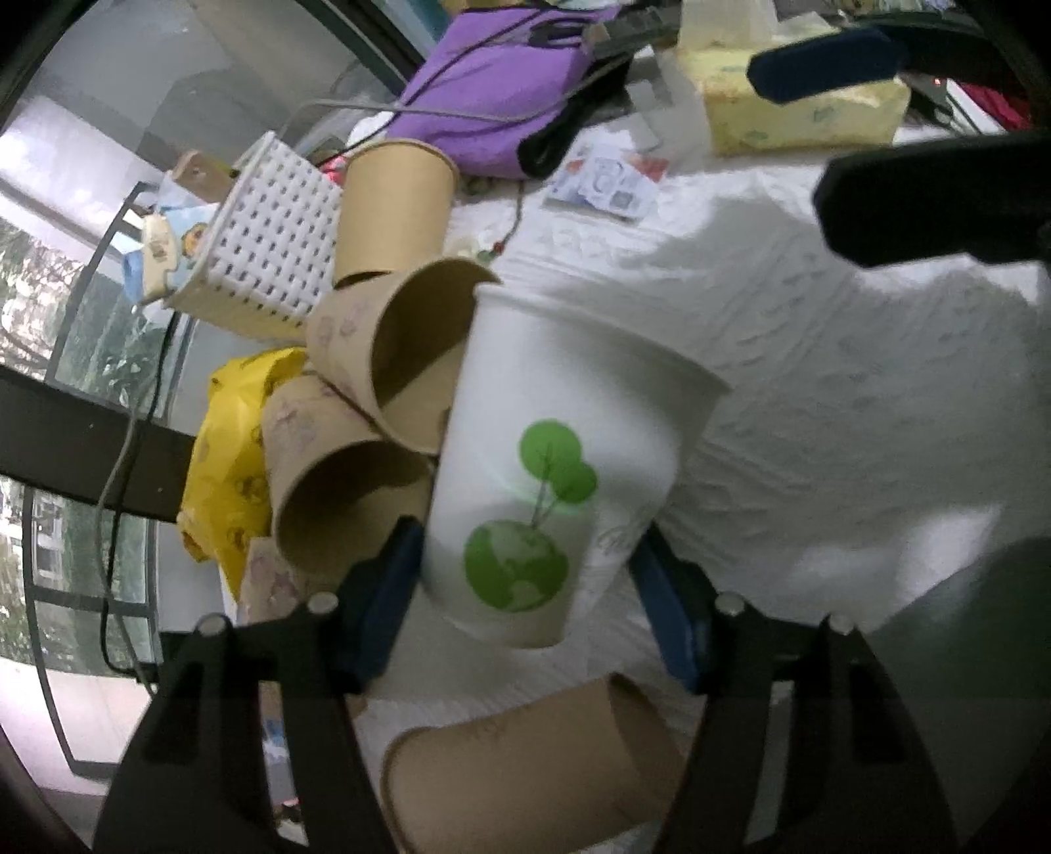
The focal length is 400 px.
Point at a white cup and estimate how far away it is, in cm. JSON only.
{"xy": [575, 422], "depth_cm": 7.5}
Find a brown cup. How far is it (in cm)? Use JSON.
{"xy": [491, 769], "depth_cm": 8.2}
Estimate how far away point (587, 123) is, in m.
0.186
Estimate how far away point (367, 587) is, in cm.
8.2
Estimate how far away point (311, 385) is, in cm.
16.4
